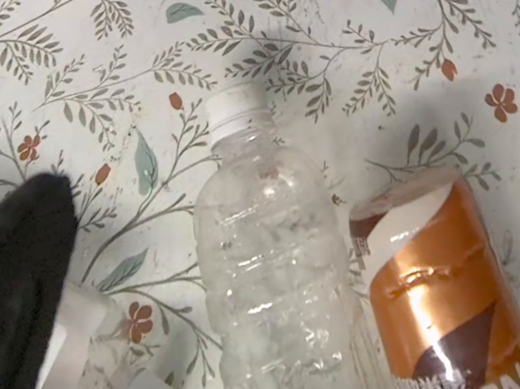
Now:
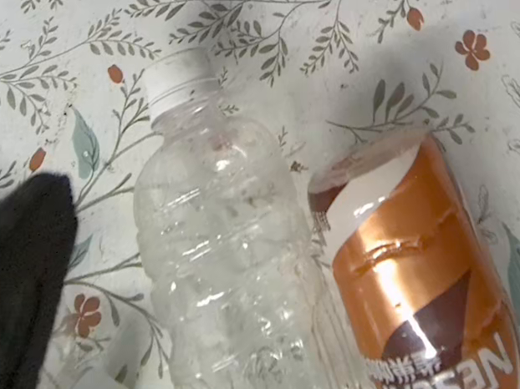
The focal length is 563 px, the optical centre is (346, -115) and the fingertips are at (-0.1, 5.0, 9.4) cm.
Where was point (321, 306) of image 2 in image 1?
[357, 328]
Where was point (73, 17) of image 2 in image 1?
[141, 46]
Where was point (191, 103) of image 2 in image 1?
[246, 132]
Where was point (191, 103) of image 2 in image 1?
[247, 131]
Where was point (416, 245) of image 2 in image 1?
[446, 274]
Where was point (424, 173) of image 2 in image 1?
[455, 209]
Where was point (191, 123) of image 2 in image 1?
[244, 150]
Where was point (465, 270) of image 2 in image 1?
[489, 303]
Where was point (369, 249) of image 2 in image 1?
[404, 274]
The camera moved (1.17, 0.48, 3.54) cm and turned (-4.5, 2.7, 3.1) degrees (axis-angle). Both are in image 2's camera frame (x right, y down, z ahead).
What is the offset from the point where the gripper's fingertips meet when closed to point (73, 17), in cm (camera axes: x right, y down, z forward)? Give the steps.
Same point in image 1: (141, 46)
Lens distortion: small
With the camera's turn undone = (141, 46) rotated by (4.5, -2.7, -3.1) degrees = (123, 13)
Disparity in x = 123 − 73 = 50 px
Pixels from centre = 123 − 346 = -223 px
Depth = (focal length × move right − pixels from centre × move ahead) / disparity = (563 × 1.17 − (-223) × 3.54) / 50 = (658.71 − (-789.42)) / 50 = 1448.13 / 50 = 29.0 cm
Right of the camera ≈ -14.0 cm
Down from the camera ≈ 6.4 cm
From the fingertips = (right, down, depth) − fingertips = (-14.0, 6.4, 29.0) − (-0.1, 5.0, 9.4) = (-13.9, 1.4, 19.6) cm
Between the fingers? no
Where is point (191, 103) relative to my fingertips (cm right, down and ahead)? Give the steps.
Same point in image 1: (246, 132)
Lens distortion: small
With the camera's turn undone = (246, 132) rotated by (4.5, -2.7, -3.1) degrees = (234, 88)
Disparity in x = 234 − 191 = 43 px
Pixels from centre = 234 − 346 = -112 px
Depth = (focal length × move right − pixels from centre × move ahead) / disparity = (563 × 1.17 − (-112) × 3.54) / 43 = (658.71 − (-396.48)) / 43 = 1055.19 / 43 = 24.5 cm
Right of the camera ≈ -6.7 cm
Down from the camera ≈ 8.9 cm
From the fingertips = (right, down, depth) − fingertips = (-6.7, 8.9, 24.5) − (-0.1, 5.0, 9.4) = (-6.6, 3.9, 15.1) cm
Between the fingers? no
